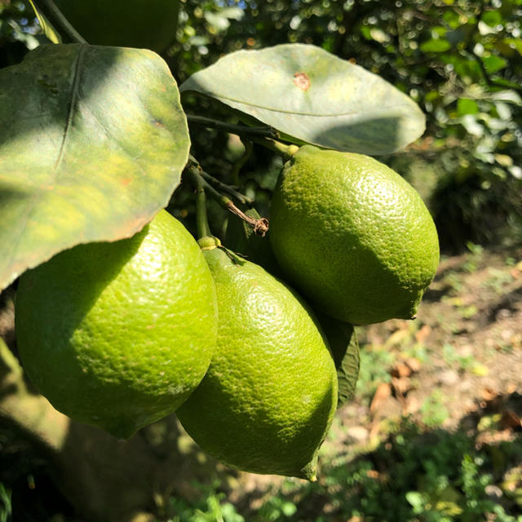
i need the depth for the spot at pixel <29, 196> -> 17.9 cm.
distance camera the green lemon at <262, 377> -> 22.2 cm.
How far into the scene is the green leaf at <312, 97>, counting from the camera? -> 28.2 cm.
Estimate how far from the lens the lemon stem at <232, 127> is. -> 25.5 cm.
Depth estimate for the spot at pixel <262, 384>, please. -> 22.2 cm.
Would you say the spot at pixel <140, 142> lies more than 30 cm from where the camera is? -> No.
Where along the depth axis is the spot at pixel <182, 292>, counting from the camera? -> 20.5 cm.
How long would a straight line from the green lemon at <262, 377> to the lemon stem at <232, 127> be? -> 8.4 cm.
